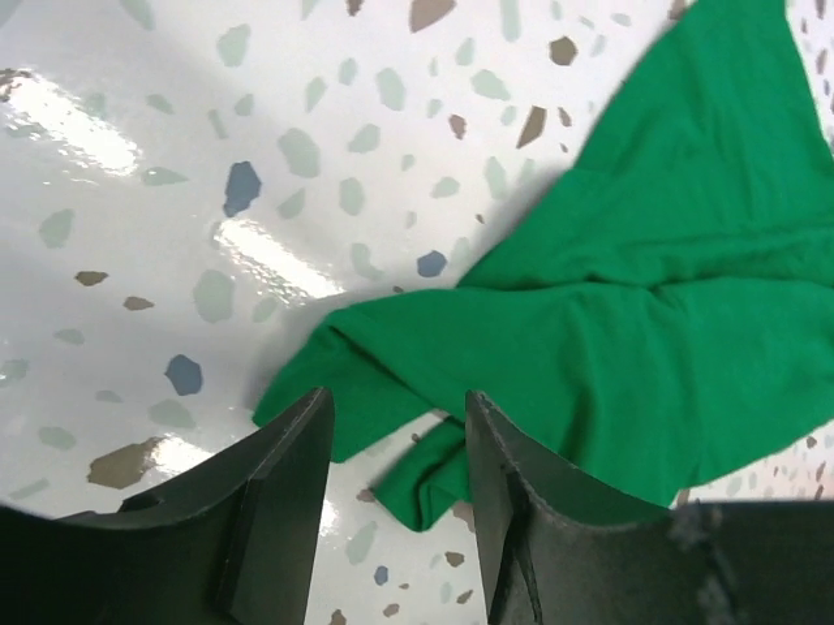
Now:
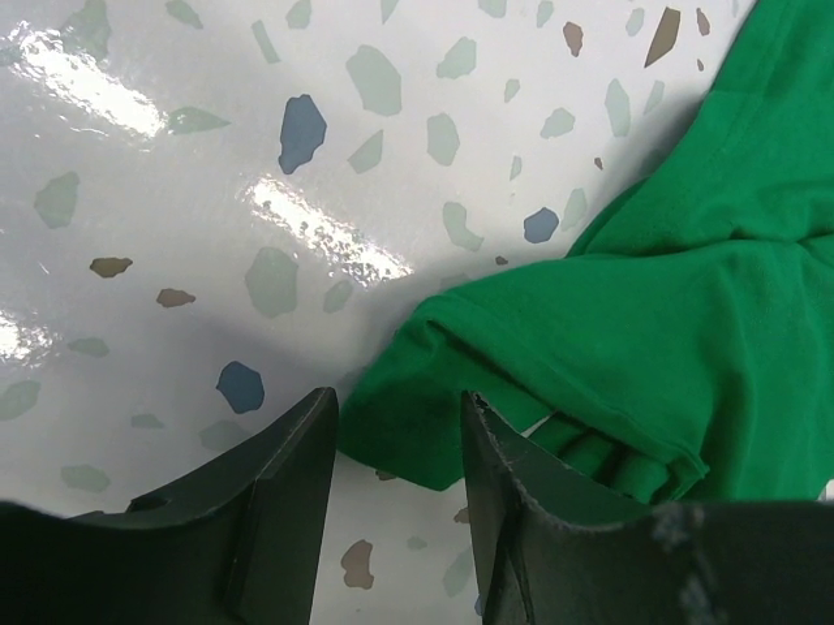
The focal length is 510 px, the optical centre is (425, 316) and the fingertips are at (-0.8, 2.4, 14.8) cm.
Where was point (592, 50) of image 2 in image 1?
[473, 135]
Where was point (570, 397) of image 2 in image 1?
[446, 398]
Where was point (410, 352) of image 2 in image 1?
[318, 353]
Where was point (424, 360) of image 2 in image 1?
[328, 359]
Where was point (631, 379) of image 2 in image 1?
[497, 386]
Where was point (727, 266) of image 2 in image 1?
[578, 302]
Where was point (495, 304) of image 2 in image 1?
[387, 319]
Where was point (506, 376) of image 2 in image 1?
[394, 377]
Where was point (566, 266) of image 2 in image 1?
[441, 293]
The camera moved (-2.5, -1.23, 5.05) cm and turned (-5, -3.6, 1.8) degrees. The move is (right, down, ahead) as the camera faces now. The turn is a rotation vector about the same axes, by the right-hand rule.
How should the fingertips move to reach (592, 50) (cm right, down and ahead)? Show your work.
Same point in image 1: (473, 135)
Lens distortion: small
Without the rotation = (473, 135) rotated by (5, 3.6, -1.8) degrees = (501, 79)
Disparity in x = 501 − 592 = -91 px
Pixels from centre = 501 − 425 = 76 px
Depth = (focal length × move right − pixels from centre × move ahead) ÷ disparity = (510 × (-2.5) − 76 × 5.05) ÷ (-91) = (-1275 − 383.8) ÷ (-91) = -1658.8 ÷ (-91) = 18.2 cm
Right of the camera = (x − centre x) × depth ÷ focal length = (592 − 425) × 18.2 ÷ 510 = 6.0 cm
Down from the camera = (y − centre y) × depth ÷ focal length = (50 − 316) × 18.2 ÷ 510 = -9.5 cm
Offset = (right, down, depth) − fingertips = (6.0, -9.5, 18.2) − (-0.8, 2.4, 14.8) = (6.8, -11.9, 3.4) cm
Between the fingers? no
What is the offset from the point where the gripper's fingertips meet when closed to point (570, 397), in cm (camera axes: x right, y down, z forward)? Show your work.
Same point in image 1: (446, 398)
Lens distortion: small
Without the rotation = (446, 398) rotated by (5, 3.6, -1.8) degrees = (480, 352)
Disparity in x = 480 − 570 = -90 px
Pixels from centre = 480 − 425 = 55 px
Depth = (focal length × move right − pixels from centre × move ahead) ÷ disparity = (510 × (-2.5) − 55 × 5.05) ÷ (-90) = (-1275 − 277.75) ÷ (-90) = -1552.75 ÷ (-90) = 17.3 cm
Right of the camera = (x − centre x) × depth ÷ focal length = (570 − 425) × 17.3 ÷ 510 = 4.9 cm
Down from the camera = (y − centre y) × depth ÷ focal length = (397 − 316) × 17.3 ÷ 510 = 2.7 cm
Offset = (right, down, depth) − fingertips = (4.9, 2.7, 17.3) − (-0.8, 2.4, 14.8) = (5.7, 0.3, 2.5) cm
Between the fingers? no
